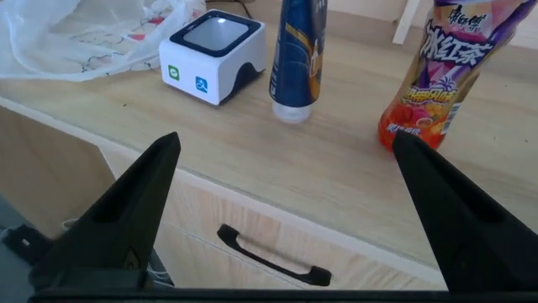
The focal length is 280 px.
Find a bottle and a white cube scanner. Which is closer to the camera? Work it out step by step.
Bottle: pixel (296, 76), depth: about 27.3 cm
White cube scanner: pixel (213, 54), depth: about 31.7 cm
Comparison: 27.3 < 31.7
Answer: bottle
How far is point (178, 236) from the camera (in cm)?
42.7
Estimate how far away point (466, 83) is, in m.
0.229
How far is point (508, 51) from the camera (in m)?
0.465
